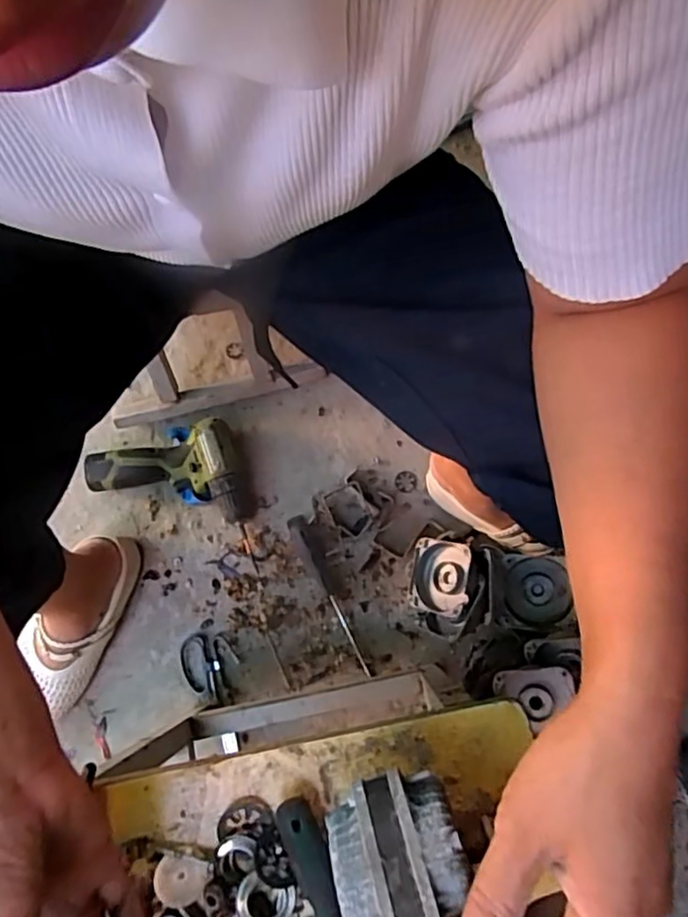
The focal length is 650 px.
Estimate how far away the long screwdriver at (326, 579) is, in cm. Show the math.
Edges: (291, 518), (372, 675)
Physical span across the line of sight: about 22.7 cm
Span in the image = sqrt((372 - 291)^2 + (675 - 518)^2) = 177 px
Depth = focal length * physical span / span in the image = 650 * 22.7 / 177 = 83.4 cm
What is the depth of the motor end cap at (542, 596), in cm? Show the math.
Edges: (540, 556), (540, 628)
Physical span across the line of sight: about 8.4 cm
Span in the image = 628 - 556 = 72 px
Depth = focal length * physical span / span in the image = 650 * 8.4 / 72 = 75.8 cm
